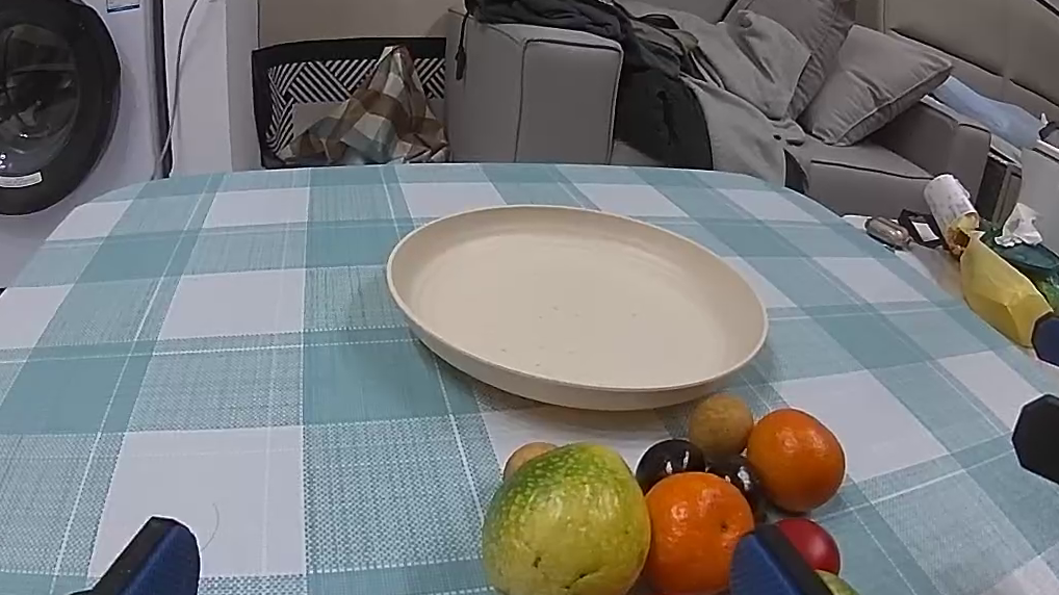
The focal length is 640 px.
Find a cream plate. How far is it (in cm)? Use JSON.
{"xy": [552, 305], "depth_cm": 34.2}
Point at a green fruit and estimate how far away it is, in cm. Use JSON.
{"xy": [564, 540], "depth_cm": 15.9}
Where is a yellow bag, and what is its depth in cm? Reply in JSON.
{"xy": [998, 291], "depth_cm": 53.5}
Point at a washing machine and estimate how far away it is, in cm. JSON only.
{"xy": [26, 9], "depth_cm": 86.7}
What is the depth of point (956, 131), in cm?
120.4
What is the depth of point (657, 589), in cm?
18.1
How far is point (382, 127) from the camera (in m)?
1.536
